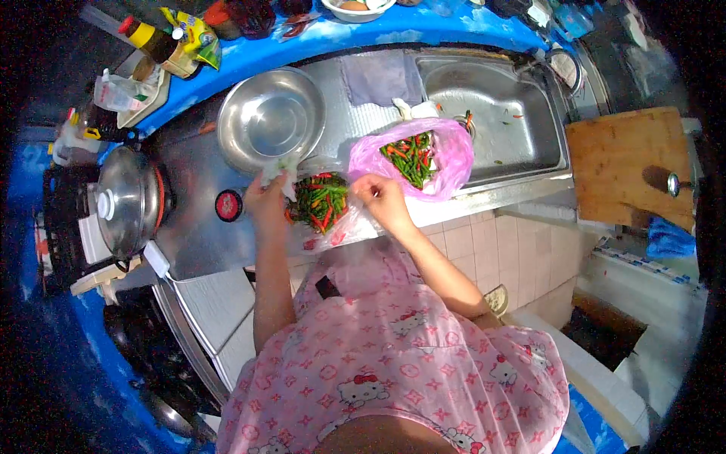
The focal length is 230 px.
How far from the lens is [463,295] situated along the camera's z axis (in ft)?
1.143

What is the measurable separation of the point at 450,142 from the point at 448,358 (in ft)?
1.578

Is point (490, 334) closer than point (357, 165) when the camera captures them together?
Yes

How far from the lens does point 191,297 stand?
77.6 centimetres

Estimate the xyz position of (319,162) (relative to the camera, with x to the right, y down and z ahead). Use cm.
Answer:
(-9.2, -16.8, 52.3)

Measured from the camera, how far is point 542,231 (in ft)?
4.635

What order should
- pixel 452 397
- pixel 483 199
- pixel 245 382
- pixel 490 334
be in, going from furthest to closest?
pixel 483 199, pixel 490 334, pixel 245 382, pixel 452 397

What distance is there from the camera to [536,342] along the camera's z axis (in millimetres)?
218

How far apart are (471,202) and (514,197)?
0.168 m

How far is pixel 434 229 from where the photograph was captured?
1391 mm

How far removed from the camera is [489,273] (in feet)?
4.898

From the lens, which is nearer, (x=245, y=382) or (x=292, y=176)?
(x=245, y=382)

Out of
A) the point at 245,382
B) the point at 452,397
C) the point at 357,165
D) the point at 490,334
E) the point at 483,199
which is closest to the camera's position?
the point at 452,397

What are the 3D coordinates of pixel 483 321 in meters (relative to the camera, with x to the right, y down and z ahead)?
(0.205, 0.145, 0.321)

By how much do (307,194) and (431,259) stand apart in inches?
12.65

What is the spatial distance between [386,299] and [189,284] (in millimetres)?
908

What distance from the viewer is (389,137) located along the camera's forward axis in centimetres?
42.8

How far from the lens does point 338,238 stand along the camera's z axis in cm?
53.8

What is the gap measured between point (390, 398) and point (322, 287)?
286 millimetres

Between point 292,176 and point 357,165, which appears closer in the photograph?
point 292,176

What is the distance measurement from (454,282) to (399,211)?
0.492 feet

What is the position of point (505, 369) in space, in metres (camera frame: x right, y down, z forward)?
(0.165, 0.152, 0.187)

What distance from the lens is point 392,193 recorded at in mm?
352
